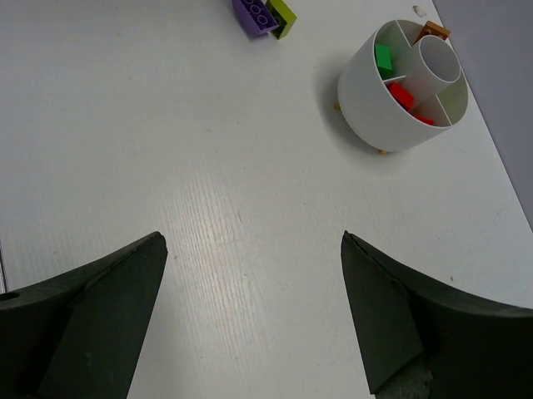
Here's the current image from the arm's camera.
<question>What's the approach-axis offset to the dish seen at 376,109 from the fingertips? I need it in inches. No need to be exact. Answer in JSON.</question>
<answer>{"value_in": 10}</answer>
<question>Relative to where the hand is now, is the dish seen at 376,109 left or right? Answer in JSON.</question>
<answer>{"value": "right"}</answer>
